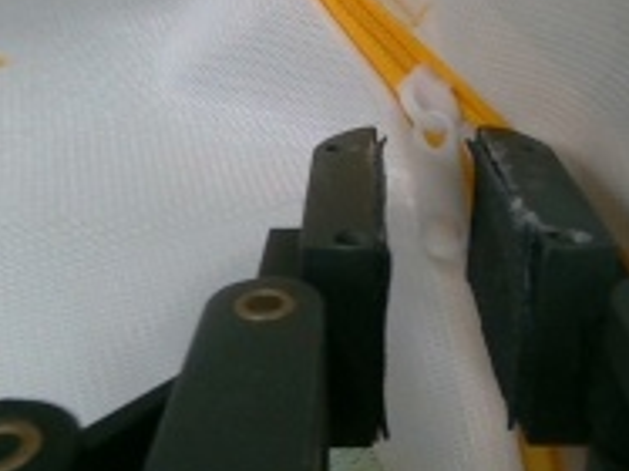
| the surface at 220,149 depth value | 13.6 centimetres. |
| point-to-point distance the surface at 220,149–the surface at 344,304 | 6.7 centimetres. |
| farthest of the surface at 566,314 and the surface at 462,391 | The surface at 462,391. |
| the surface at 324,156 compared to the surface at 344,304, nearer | The surface at 344,304. |
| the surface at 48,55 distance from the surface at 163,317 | 7.1 centimetres. |
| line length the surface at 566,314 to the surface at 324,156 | 3.8 centimetres. |
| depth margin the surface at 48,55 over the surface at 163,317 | 3.3 centimetres. |
